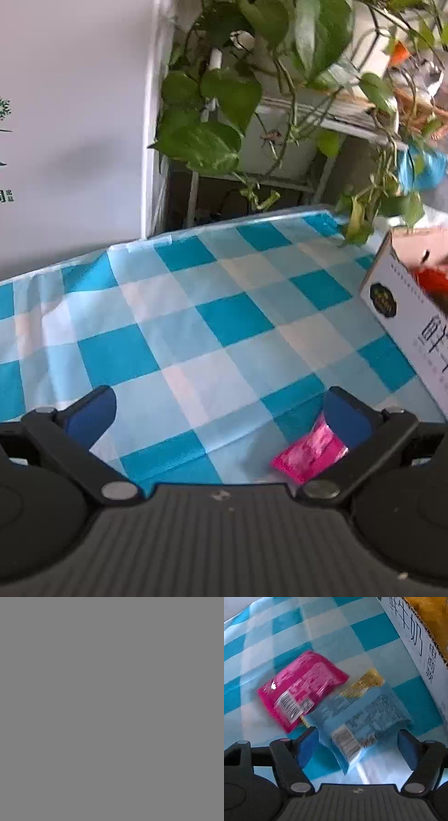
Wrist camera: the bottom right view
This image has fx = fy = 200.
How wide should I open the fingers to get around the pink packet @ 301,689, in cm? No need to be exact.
9 centimeters or so.
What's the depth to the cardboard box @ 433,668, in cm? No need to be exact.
About 15 centimeters.
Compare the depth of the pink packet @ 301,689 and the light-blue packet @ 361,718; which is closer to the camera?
Closer: the light-blue packet
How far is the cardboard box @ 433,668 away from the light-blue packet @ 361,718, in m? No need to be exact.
It comes to 0.07 meters.
